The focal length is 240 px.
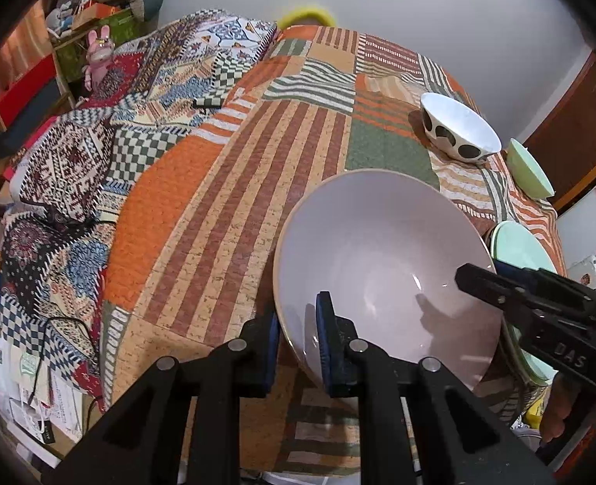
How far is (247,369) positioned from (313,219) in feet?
0.291

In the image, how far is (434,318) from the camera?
148 mm

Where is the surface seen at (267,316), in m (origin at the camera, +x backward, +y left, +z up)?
(-0.097, 0.013, -0.031)

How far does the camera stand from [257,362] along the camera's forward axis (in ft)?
0.242

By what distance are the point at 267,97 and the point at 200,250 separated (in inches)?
8.98

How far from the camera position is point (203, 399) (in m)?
0.051

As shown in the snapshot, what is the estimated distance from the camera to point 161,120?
0.334m

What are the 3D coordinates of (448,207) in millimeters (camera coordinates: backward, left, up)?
(-153, -113, 26)

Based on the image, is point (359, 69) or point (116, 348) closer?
point (116, 348)

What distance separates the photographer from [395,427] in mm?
42

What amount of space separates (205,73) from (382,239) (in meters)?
0.482

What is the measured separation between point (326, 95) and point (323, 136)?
0.100 m

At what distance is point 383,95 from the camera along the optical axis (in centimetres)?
32.1

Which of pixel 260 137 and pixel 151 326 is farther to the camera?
pixel 260 137

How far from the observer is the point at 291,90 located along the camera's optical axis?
283 mm

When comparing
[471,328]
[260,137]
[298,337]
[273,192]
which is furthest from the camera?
[260,137]

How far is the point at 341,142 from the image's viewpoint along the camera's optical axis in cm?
23.9

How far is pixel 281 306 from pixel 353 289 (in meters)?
0.071

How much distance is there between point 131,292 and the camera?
0.137m

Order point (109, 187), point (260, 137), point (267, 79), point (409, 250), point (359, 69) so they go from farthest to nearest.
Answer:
point (359, 69) → point (267, 79) → point (109, 187) → point (260, 137) → point (409, 250)

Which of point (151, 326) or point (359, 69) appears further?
point (359, 69)

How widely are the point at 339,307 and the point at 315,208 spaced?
0.063 m

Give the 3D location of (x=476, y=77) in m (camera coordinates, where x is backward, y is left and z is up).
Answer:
(-1.028, -1.276, 1.180)
